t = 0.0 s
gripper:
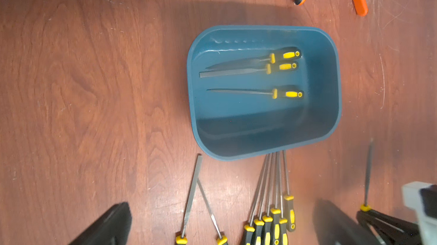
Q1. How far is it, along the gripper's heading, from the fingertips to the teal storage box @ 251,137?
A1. 20.1 cm

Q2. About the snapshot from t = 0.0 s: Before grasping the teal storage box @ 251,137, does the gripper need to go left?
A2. nope

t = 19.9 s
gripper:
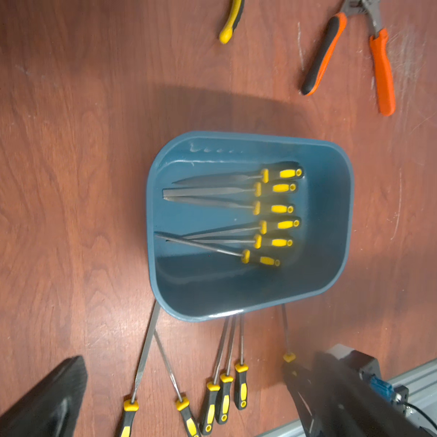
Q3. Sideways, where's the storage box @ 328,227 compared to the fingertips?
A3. 16.6 cm right

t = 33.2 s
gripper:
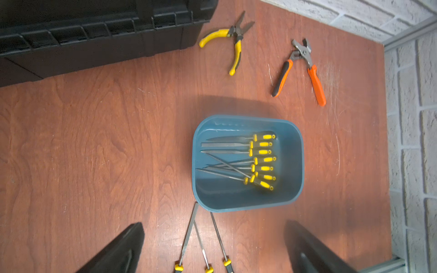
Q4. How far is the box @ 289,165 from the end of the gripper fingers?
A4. 31.9 cm

